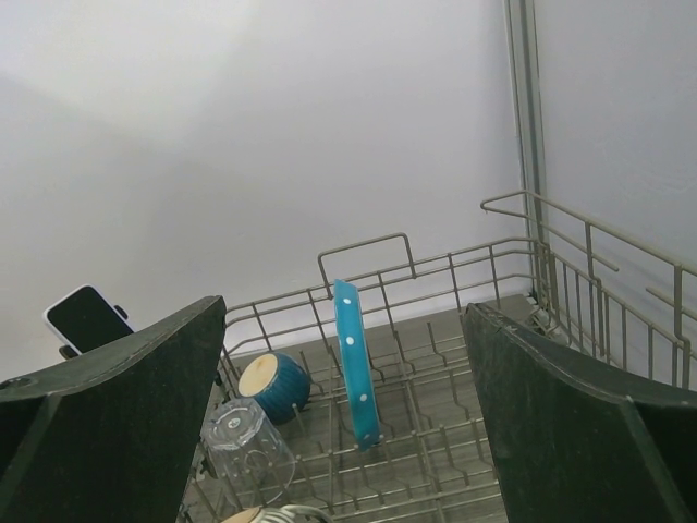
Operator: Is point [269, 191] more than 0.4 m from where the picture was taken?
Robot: Yep.
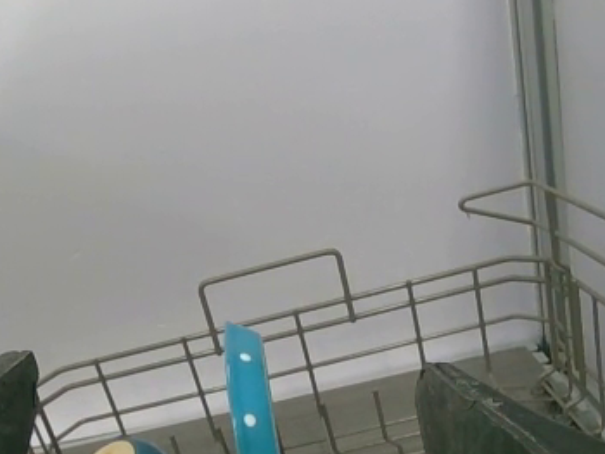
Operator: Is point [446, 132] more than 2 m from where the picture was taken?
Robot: Nope.
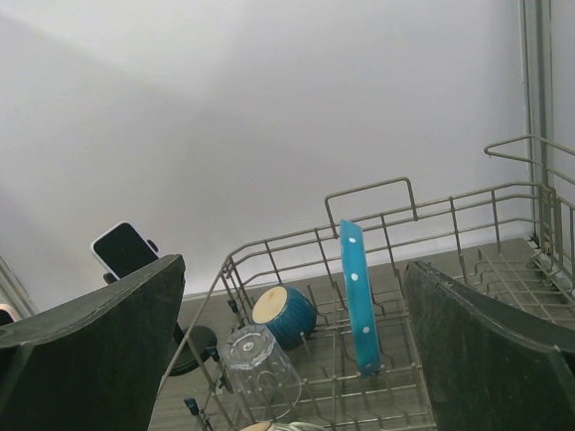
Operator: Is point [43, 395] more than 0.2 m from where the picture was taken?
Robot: Nope.
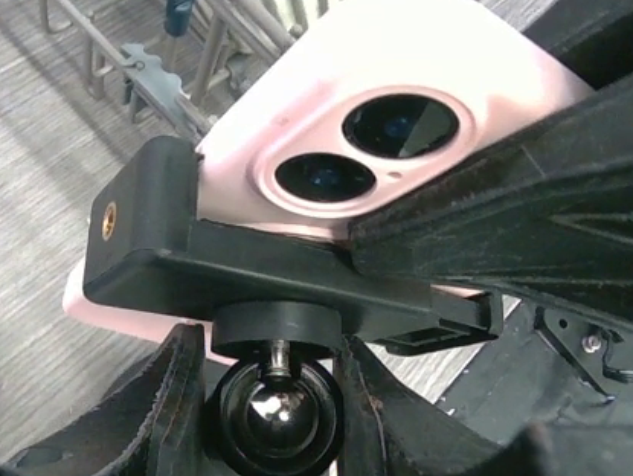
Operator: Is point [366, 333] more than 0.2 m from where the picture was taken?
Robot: Nope.
